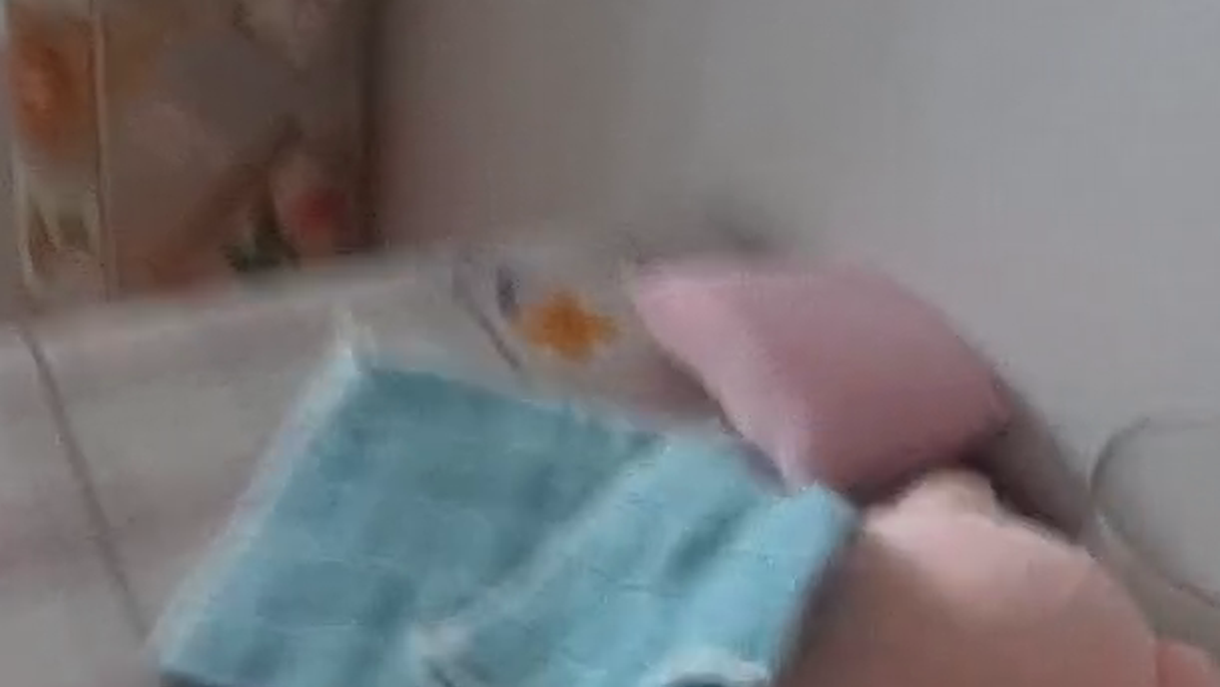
Judged by actual dimensions rather than image size, the smaller of the blue cloth near 576,594 and the small pink cushion near 831,368 is the small pink cushion.
To place the blue cloth near 576,594 at the small pink cushion near 831,368, the robot would have to move it horizontally to the right in the image.
Sliding the small pink cushion near 831,368 over to the blue cloth near 576,594 would move it in the image in this vertical direction: down.
